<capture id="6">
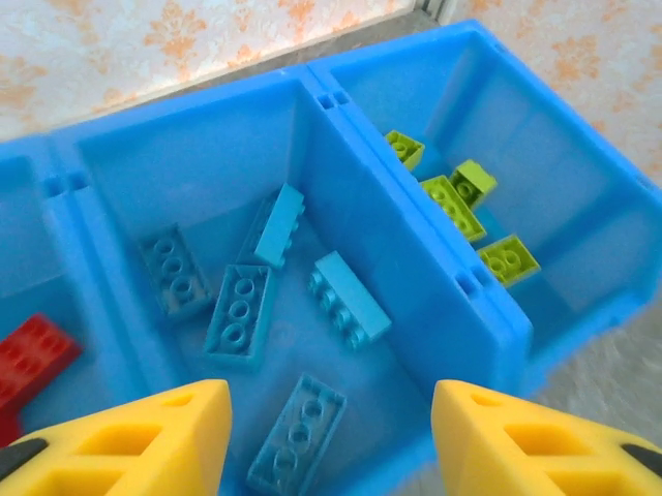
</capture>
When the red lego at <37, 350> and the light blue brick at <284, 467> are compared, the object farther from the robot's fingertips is the red lego.
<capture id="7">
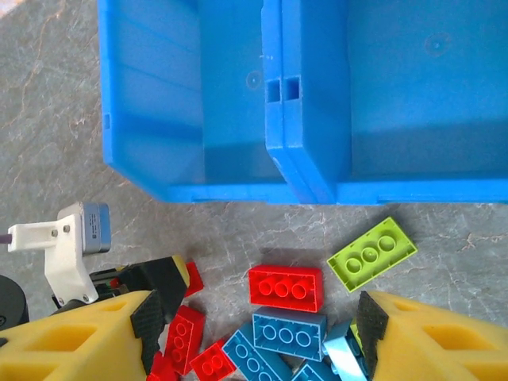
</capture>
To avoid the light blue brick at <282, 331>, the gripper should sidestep left.
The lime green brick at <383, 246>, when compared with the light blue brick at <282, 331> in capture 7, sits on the right.
